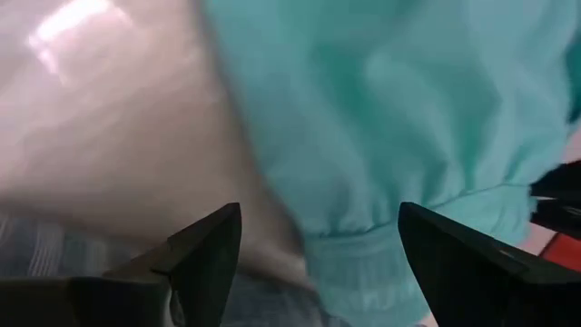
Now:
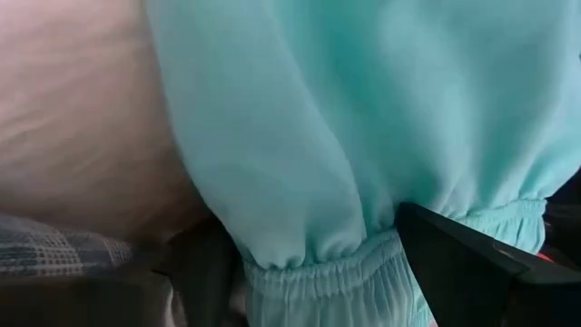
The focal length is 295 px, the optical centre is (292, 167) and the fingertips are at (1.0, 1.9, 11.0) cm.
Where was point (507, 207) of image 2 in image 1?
[493, 190]
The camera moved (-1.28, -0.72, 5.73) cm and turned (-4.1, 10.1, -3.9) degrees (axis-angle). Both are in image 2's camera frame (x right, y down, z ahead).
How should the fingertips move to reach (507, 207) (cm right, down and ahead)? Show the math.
In image 1: (493, 190)
Lens distortion: small
Corrected for the turn = (493, 190) rotated by (4.1, -10.1, 3.9) degrees = (423, 178)
Disparity in x = 423 - 507 = -84 px
Pixels from centre = 423 - 292 = 131 px
Depth = (focal length · move right - pixels from centre · move ahead) / disparity = (295 · (-1.28) - 131 · 5.73) / (-84) = (-377.6 - 750.63) / (-84) = -1128.23 / (-84) = 13.4 cm
Right of the camera ≈ 9.9 cm
Down from the camera ≈ 1.9 cm
Offset = (right, down, depth) - fingertips = (9.9, 1.9, 13.4) - (1.0, 1.9, 11.0) = (8.9, 0.0, 2.4) cm
Is that point where the fingertips would close? no
